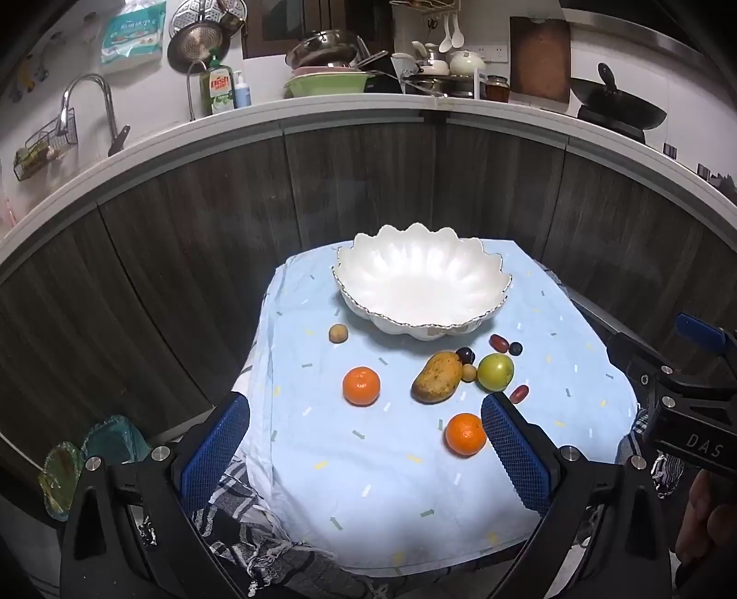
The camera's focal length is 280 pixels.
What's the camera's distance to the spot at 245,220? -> 53.1 cm or so.
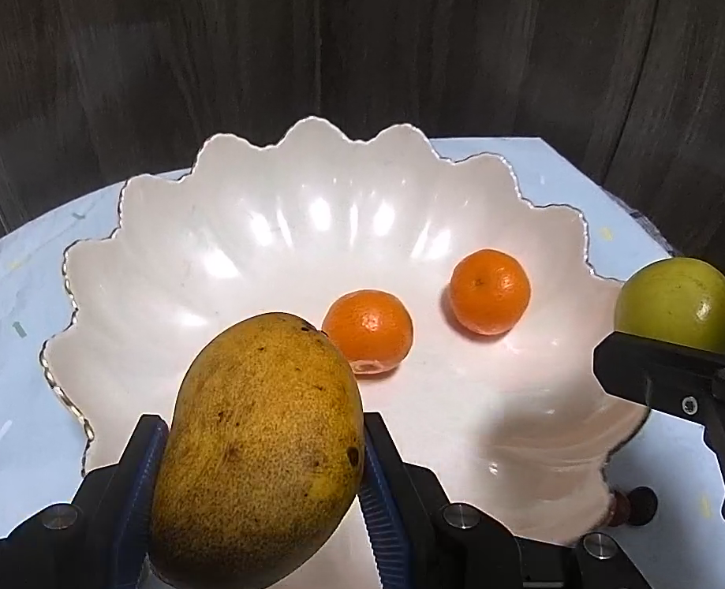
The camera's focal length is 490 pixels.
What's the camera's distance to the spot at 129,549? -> 7.0 cm or so.
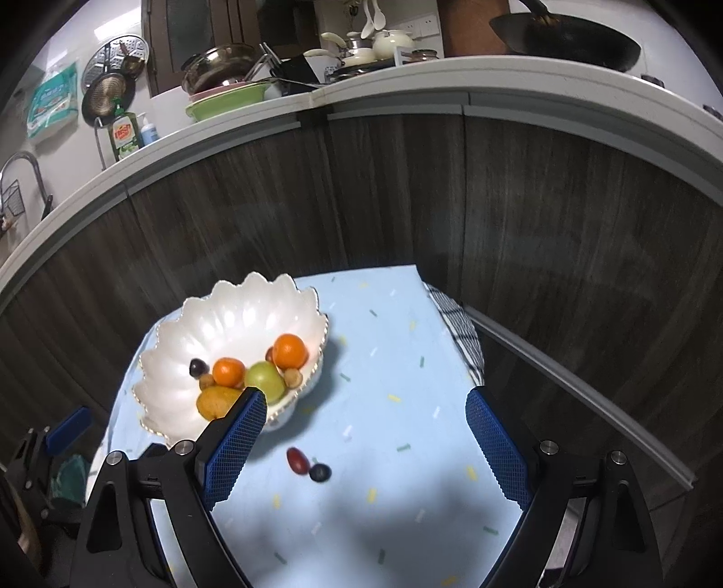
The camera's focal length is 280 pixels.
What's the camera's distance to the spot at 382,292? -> 43.7 cm or so.
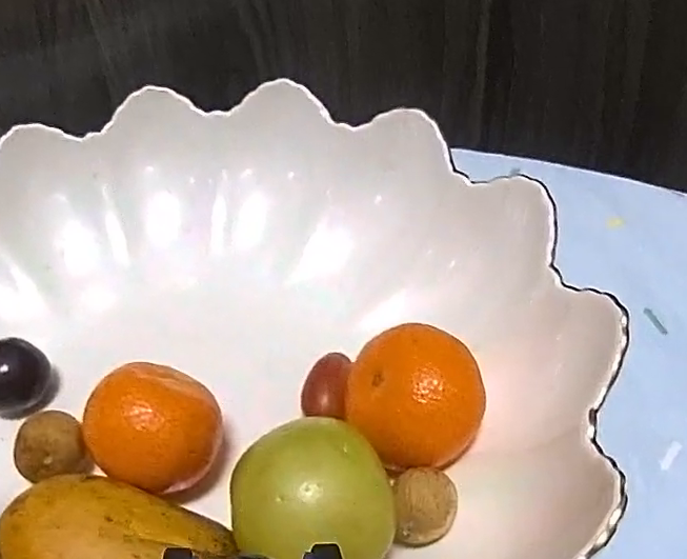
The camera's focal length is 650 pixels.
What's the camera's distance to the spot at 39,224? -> 26.8 cm or so.
